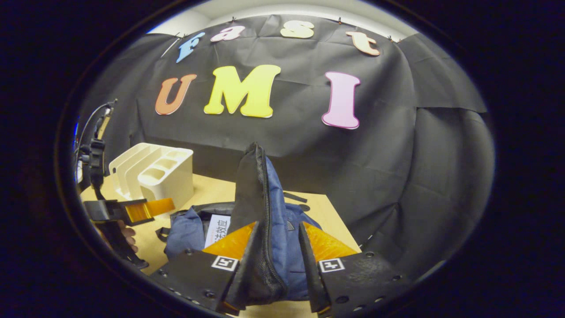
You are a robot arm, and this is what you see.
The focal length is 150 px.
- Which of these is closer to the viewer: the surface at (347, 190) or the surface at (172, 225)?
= surface at (172, 225)
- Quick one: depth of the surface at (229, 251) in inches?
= 3.4
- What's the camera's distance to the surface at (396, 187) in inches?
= 21.2
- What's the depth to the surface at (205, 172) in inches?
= 26.3
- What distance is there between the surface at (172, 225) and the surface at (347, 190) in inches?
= 27.9
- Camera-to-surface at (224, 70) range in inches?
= 20.6
